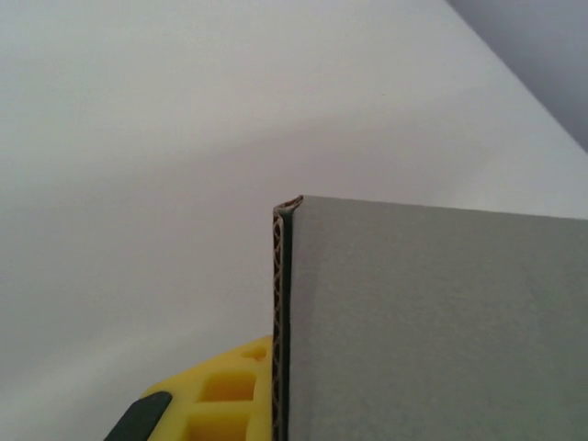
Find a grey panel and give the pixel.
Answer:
[432, 321]

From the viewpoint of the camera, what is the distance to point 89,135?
25.7 centimetres

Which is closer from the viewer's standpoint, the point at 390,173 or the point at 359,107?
the point at 390,173

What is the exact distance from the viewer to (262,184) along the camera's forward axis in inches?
11.56

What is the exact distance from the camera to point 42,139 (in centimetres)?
24.3

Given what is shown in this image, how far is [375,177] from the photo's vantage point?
1.138 ft

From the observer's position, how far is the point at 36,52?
0.899 feet

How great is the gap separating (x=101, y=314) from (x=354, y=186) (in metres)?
0.225

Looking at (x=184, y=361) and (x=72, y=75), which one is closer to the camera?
(x=184, y=361)

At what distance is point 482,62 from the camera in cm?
57.3

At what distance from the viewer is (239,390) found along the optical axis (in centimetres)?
7.1

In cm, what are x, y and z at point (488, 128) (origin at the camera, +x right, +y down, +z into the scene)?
(26.3, -12.3, 47.6)

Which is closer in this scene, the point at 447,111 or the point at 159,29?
the point at 159,29

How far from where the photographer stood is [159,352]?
20.9 cm

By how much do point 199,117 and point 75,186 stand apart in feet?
0.372

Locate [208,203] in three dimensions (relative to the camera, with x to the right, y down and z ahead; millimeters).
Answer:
(-61, -13, 267)

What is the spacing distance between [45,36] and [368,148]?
29.6 centimetres

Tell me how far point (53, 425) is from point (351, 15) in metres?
0.529
